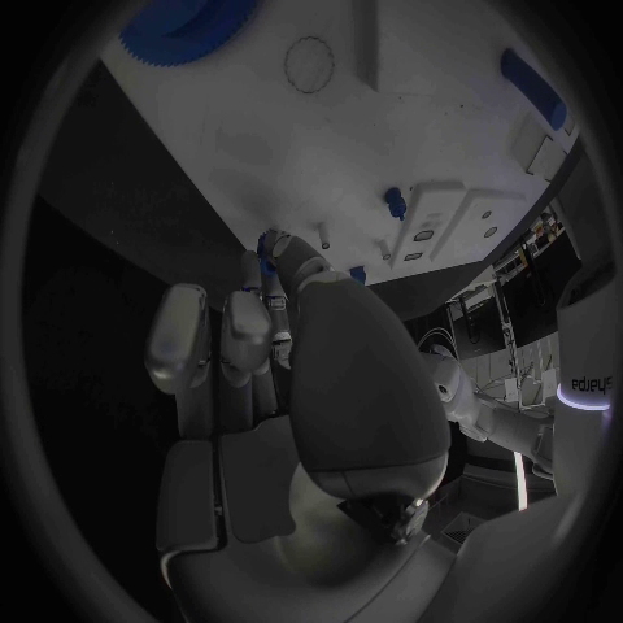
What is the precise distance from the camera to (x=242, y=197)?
0.359ft

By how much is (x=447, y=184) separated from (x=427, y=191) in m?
0.023

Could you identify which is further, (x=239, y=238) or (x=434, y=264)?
(x=434, y=264)

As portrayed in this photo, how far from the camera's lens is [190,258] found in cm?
15.5

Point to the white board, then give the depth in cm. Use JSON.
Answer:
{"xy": [428, 144], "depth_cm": 8.1}

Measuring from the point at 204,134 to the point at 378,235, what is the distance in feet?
0.544

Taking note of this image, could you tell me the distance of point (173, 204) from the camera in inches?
3.89

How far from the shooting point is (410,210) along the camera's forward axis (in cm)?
13.2

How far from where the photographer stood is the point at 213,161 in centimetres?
8.1

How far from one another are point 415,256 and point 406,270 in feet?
0.182

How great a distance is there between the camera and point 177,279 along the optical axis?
18.0cm

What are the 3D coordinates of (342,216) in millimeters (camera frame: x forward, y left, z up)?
(141, -30, 65)

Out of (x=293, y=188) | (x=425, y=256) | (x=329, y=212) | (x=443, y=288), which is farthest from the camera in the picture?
(x=443, y=288)

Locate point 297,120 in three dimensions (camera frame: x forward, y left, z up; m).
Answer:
(0.072, 0.005, 0.081)

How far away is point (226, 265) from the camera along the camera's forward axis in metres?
0.179

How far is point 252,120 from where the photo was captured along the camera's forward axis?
6.7 cm

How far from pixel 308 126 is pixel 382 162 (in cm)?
5.6

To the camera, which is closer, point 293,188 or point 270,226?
point 293,188
